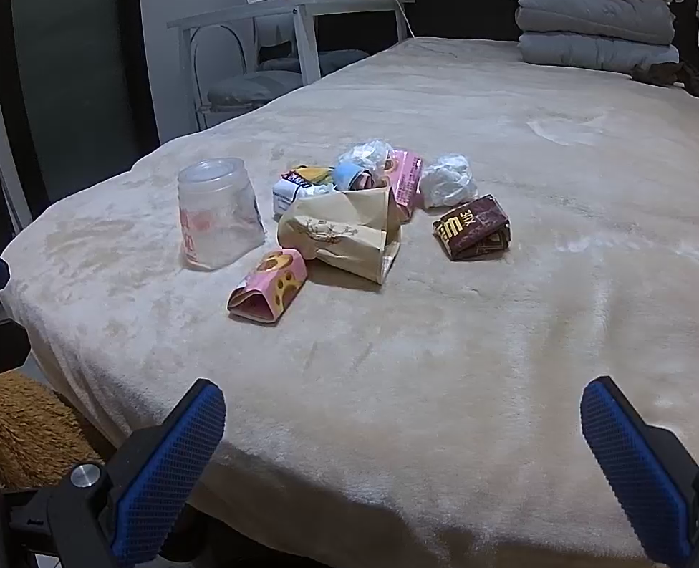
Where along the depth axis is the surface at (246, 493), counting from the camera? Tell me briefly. I'd estimate 27.3 cm.
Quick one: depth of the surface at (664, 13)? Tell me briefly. It's 98.7 cm away.
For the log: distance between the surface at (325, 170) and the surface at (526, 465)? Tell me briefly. roughly 34.1 cm
